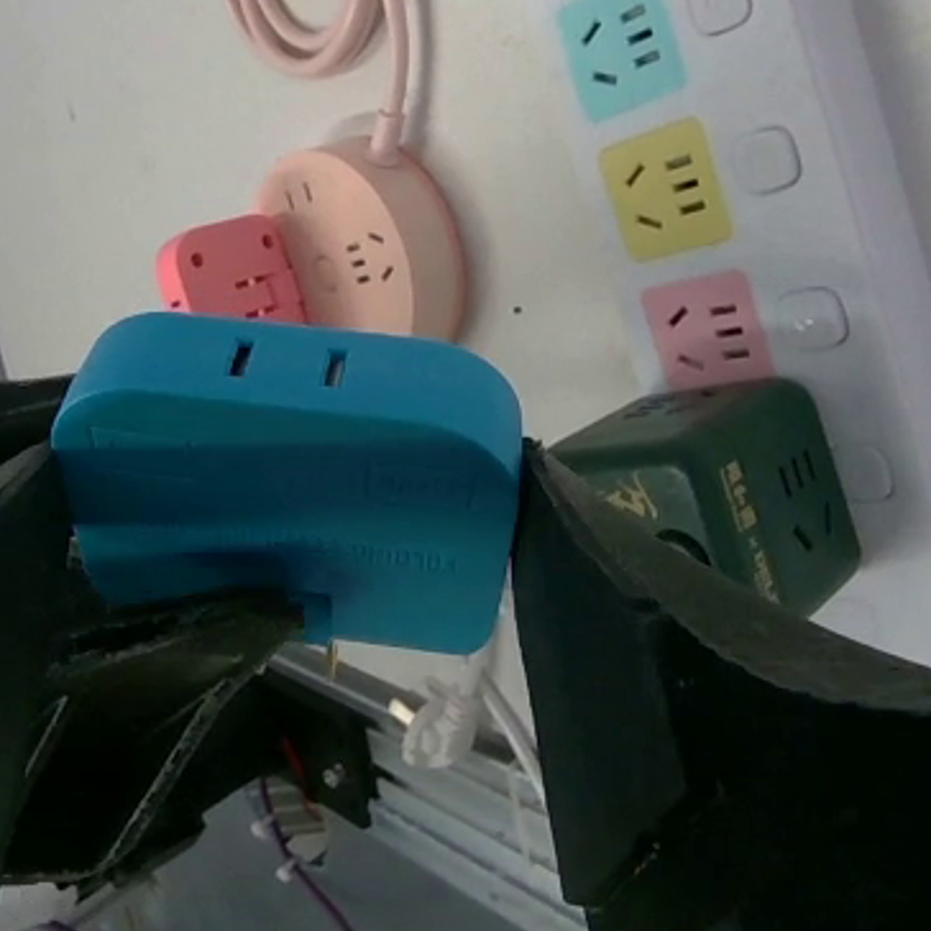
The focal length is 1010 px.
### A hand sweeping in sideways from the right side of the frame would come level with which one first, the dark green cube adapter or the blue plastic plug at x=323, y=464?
the dark green cube adapter

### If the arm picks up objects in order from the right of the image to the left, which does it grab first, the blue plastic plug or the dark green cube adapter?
the dark green cube adapter

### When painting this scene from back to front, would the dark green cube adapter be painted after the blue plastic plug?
no

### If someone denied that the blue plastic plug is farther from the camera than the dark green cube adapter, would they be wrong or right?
right

